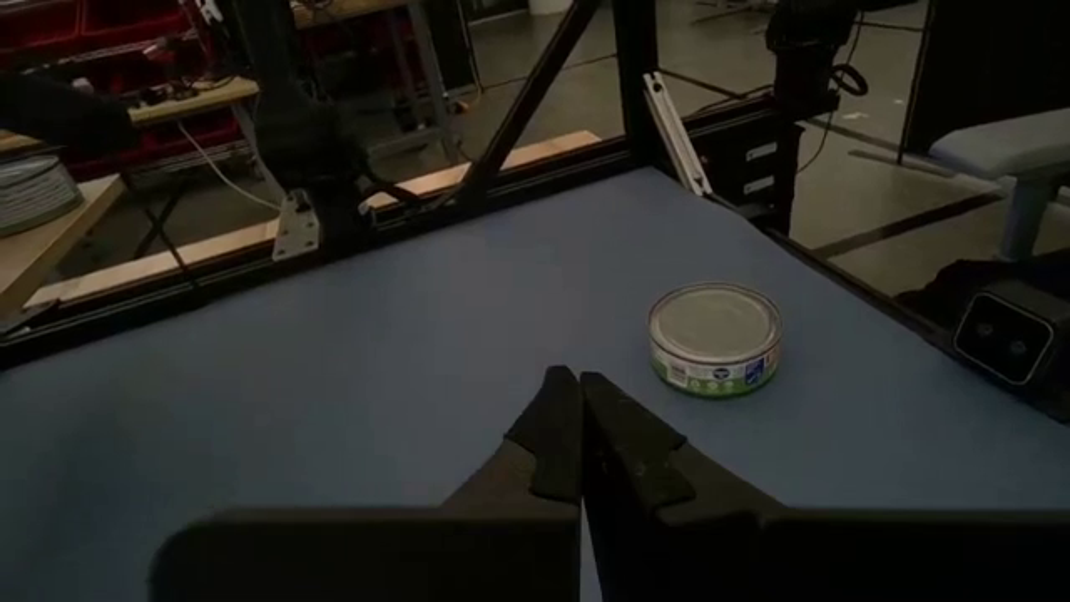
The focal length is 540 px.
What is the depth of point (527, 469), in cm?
6.6
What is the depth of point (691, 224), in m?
0.526
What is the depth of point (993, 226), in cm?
192.2
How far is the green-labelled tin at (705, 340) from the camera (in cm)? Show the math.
Real span: about 7.8 cm
Edges: (651, 340), (779, 340)
Apparent span = 779 - 651 = 128 px
Distance = focal length * real span / apparent span = 540 * 7.8 / 128 = 32.9 cm
